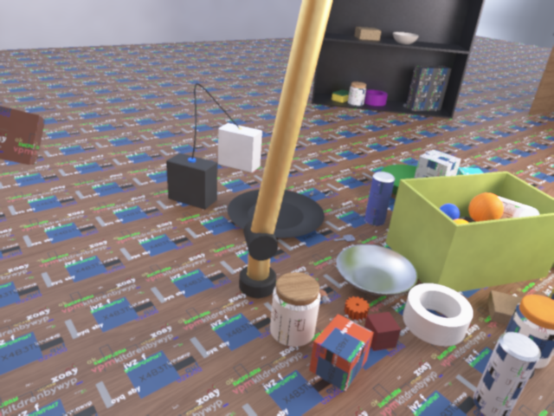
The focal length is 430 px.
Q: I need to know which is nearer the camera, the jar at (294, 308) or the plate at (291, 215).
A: the jar
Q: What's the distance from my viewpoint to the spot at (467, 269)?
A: approx. 88.0 cm
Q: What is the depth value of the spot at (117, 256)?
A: approx. 92.8 cm
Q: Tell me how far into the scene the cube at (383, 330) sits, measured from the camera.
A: approx. 73.4 cm
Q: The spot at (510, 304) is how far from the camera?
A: approx. 84.5 cm
